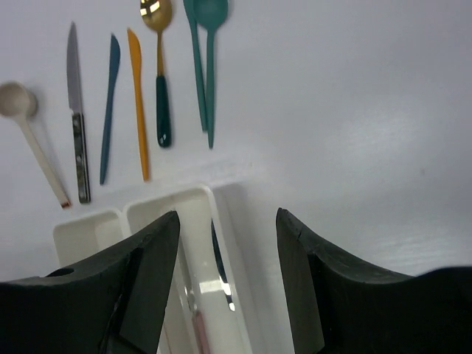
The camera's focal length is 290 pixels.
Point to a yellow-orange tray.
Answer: not found
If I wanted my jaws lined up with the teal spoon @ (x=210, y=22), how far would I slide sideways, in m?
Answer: left by 0.024
